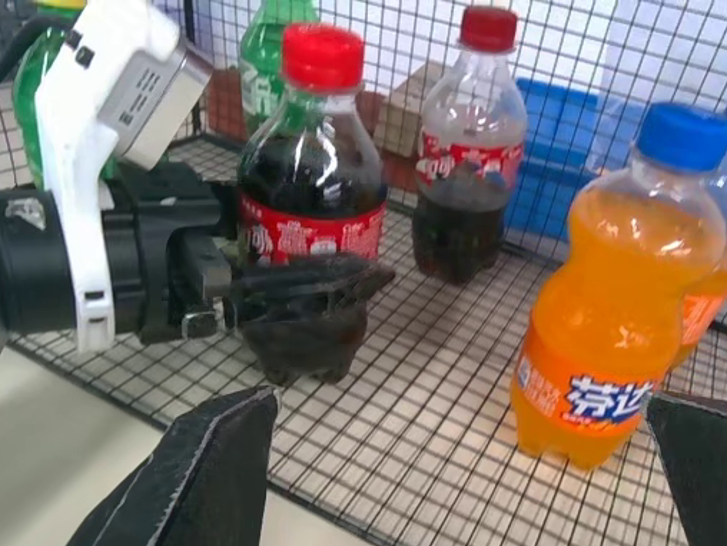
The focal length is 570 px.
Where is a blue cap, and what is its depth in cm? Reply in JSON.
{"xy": [686, 136], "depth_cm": 19.6}
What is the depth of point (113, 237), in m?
0.19
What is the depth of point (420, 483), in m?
0.26
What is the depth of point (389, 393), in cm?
30.5
